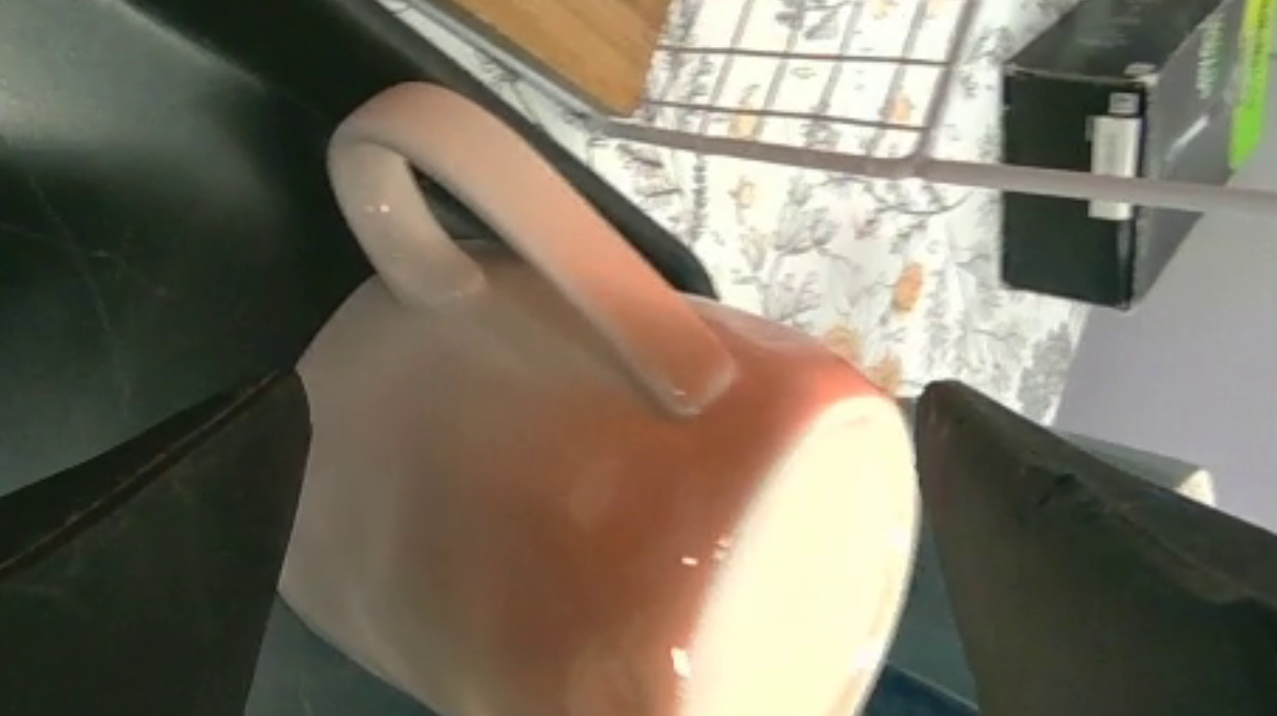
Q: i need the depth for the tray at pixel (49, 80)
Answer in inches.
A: 6.2
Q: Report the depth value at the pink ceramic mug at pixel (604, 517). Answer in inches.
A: 6.0
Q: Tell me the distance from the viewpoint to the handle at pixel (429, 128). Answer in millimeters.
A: 165
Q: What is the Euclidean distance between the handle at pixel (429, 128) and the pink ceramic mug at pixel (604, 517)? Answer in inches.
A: 2.5
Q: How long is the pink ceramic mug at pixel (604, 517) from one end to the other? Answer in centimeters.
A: 11.6
